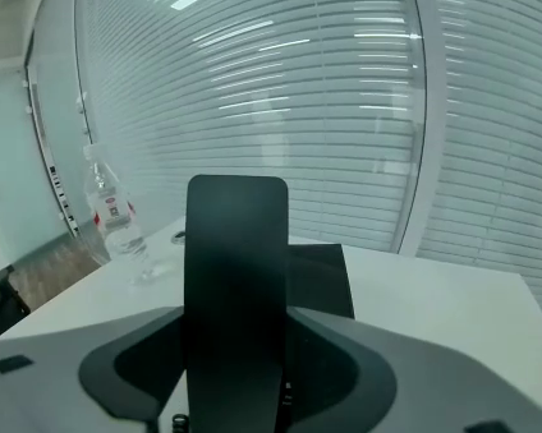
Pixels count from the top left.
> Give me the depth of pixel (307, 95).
30.2 centimeters from the camera.
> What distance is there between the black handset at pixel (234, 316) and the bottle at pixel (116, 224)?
roughly 23.6 centimeters
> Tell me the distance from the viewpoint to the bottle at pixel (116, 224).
Depth: 21.7 centimeters.
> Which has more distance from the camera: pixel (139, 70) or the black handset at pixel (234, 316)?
The more distant is pixel (139, 70).
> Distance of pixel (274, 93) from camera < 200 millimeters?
no
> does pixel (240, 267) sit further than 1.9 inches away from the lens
yes
